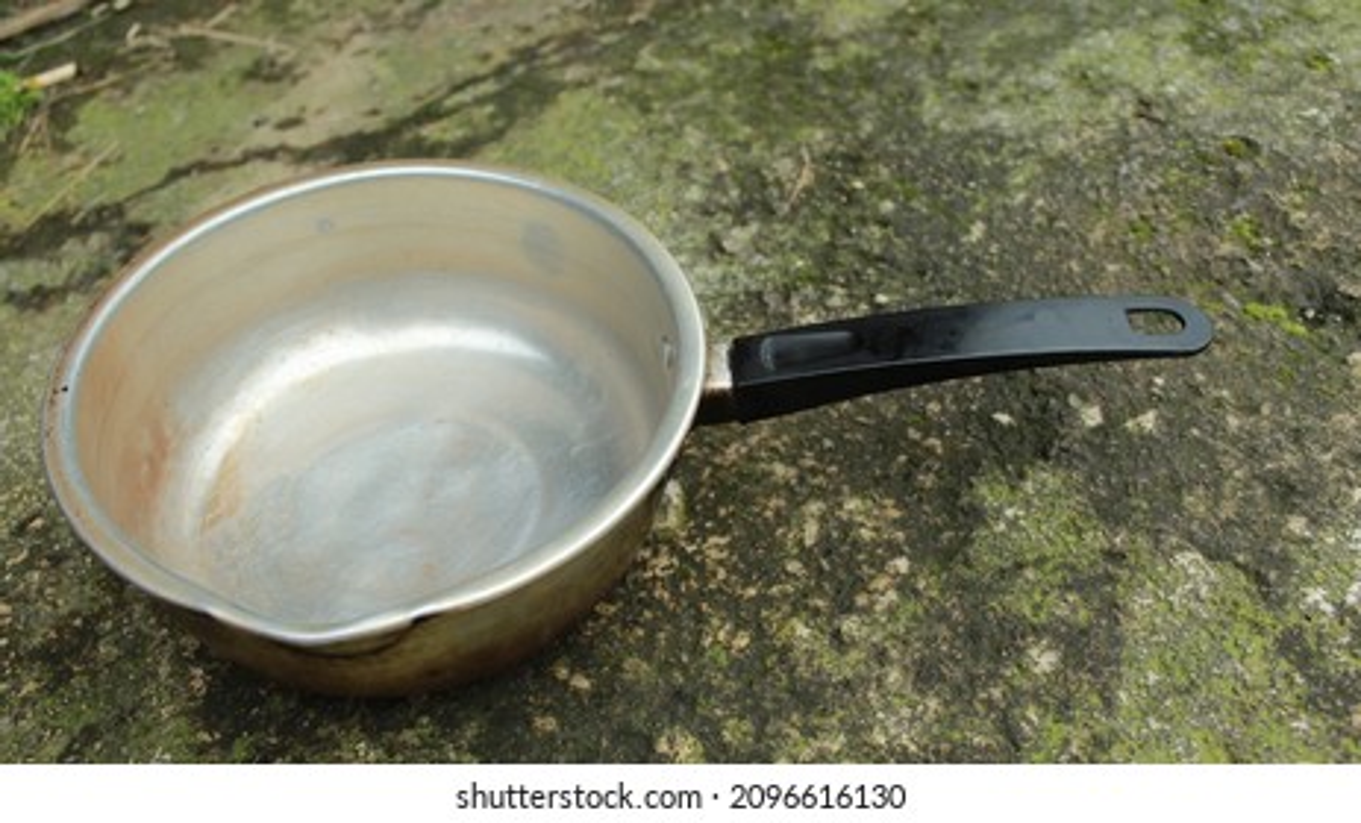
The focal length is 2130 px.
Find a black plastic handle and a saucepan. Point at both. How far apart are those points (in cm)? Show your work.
Black plastic handle: pixel (942, 351), depth ≈ 58.8 cm
Saucepan: pixel (442, 410), depth ≈ 69.7 cm
Gap in the image plane ≈ 15.1 cm
Depth gap = 69.7 - 58.8 = 10.9 cm
Distance = √(gap in the image plane² + depth gap²) = √(15.1² + 10.9²) = 18.6 cm
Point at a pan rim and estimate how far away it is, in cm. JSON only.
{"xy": [407, 612], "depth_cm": 51.7}
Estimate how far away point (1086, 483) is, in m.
0.63
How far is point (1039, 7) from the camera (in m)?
0.81
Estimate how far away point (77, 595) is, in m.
0.63
